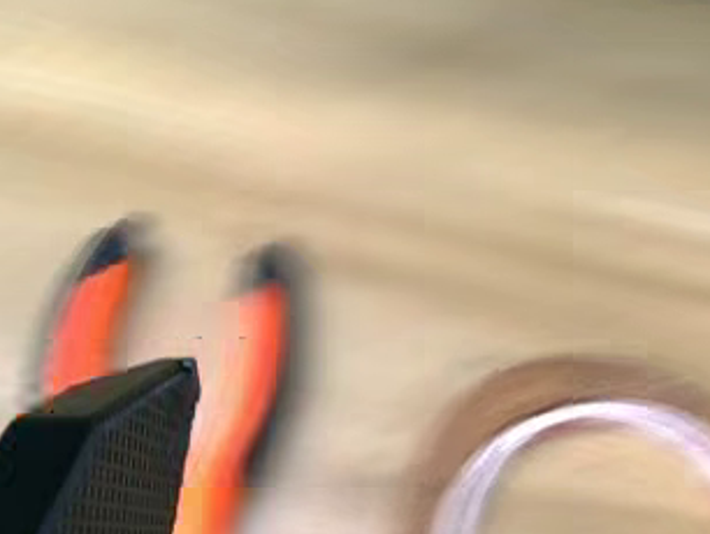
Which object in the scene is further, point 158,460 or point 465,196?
point 465,196

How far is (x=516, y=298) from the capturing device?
26.4cm

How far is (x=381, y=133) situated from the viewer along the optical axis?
288 millimetres

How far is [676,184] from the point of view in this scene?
0.947 feet

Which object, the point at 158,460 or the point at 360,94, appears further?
the point at 360,94

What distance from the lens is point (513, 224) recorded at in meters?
0.28

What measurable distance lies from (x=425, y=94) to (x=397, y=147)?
23 millimetres

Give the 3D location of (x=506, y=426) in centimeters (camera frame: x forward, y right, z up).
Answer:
(24.5, 4.1, -4.3)

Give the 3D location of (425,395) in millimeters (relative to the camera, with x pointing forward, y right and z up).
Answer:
(247, 19, -35)

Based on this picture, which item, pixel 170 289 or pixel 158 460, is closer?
pixel 158 460

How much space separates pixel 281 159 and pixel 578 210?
0.09 meters

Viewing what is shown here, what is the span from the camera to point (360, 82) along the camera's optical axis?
297mm

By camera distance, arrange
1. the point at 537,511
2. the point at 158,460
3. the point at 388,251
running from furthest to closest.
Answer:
the point at 388,251 > the point at 537,511 > the point at 158,460

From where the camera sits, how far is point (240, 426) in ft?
0.74

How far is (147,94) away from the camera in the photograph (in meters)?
0.29

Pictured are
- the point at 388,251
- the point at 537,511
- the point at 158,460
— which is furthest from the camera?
the point at 388,251

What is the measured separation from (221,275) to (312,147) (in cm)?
5.2

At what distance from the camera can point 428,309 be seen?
0.26 meters

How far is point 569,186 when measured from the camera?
28.5 centimetres

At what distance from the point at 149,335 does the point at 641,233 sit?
0.15 m

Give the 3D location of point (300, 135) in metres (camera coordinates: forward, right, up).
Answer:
(0.285, -0.016, 0.040)

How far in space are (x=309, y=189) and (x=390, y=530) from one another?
0.340ft

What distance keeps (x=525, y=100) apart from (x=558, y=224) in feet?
0.15
